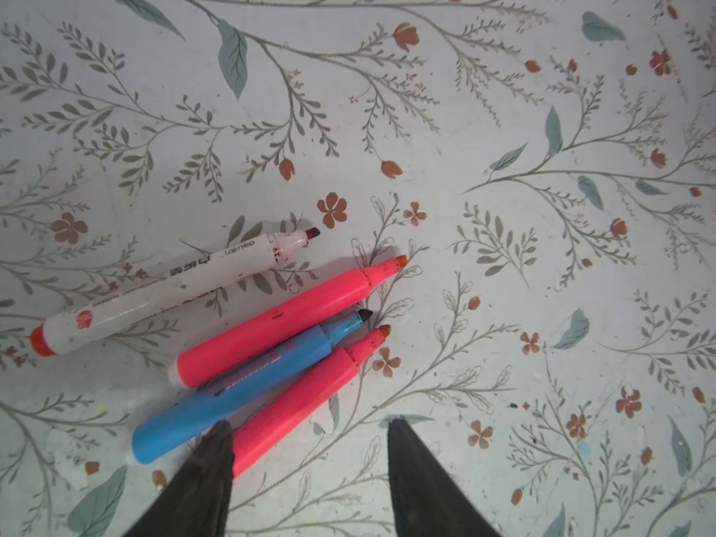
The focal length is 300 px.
1. Looking at the wrist camera feed, what's the up/down separation between the white pen at pixel [98, 319] and the gripper's pointing line in cm?
up by 1.1 centimeters
2. In the wrist-mounted camera's picture, how far above or below the tool's aim does the red cap at pixel [39, 343] appear in cm?
up by 0.5 centimeters
3. Report fingertip-to-pink pen at pixel [331, 373] range.
A) 4.8 centimeters
B) 8.7 centimeters
A
4. The blue pen at pixel [229, 392] — how far ahead of the fingertips along the approach axis?
A) 12.1 centimeters
B) 6.5 centimeters
C) 3.5 centimeters
C
5. Work out how far the red cap at pixel [39, 343] is from the camera's viewpoint.
A) 7.9 centimeters
B) 5.0 centimeters
C) 12.4 centimeters
D) 19.5 centimeters
C
6. If the end effector travels 9 centimeters straight along where it's pointed, does it stop short of the white pen at pixel [98, 319]?
A) Yes
B) No
B
